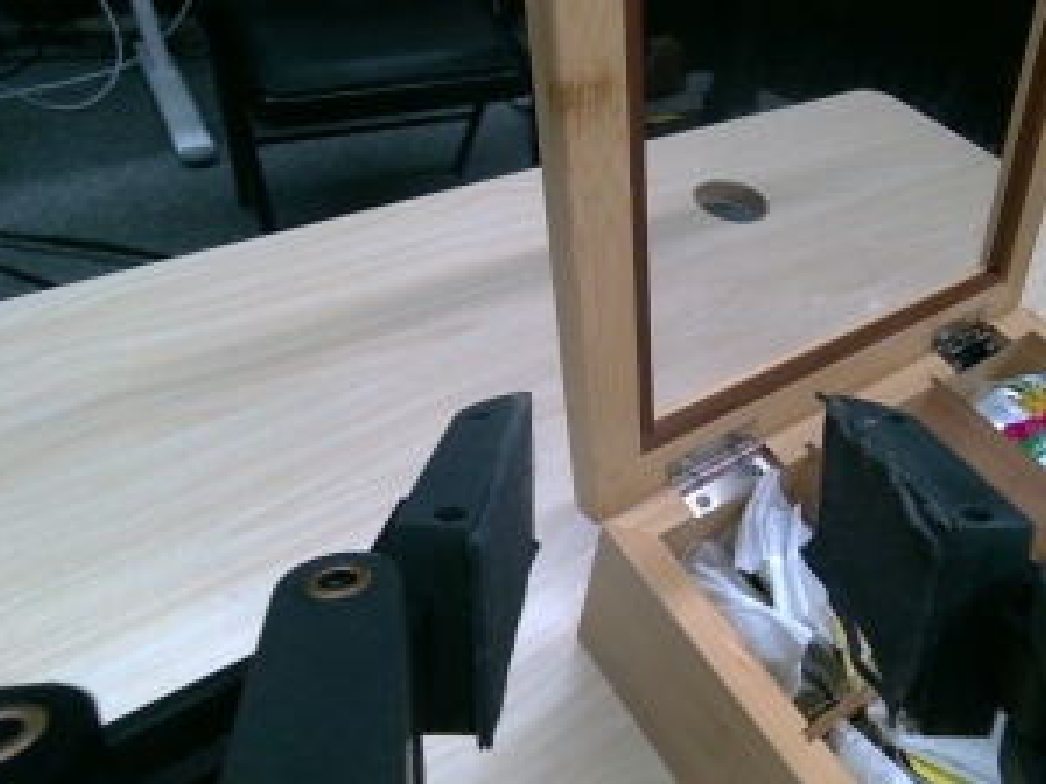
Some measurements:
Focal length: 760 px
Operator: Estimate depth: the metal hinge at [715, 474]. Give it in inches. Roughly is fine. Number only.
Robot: 10
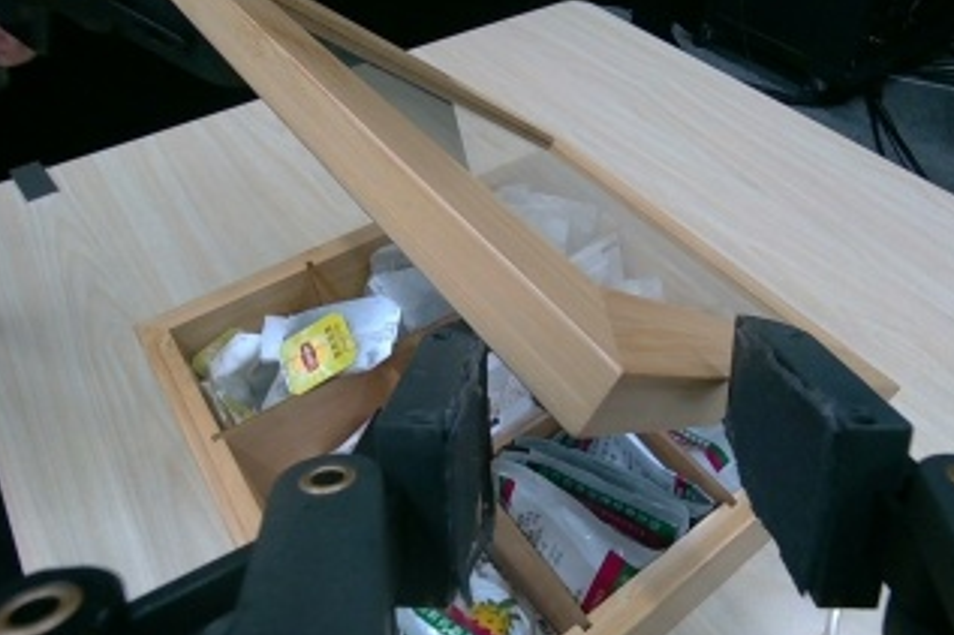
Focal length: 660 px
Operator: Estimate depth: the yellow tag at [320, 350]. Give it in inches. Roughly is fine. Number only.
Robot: 11
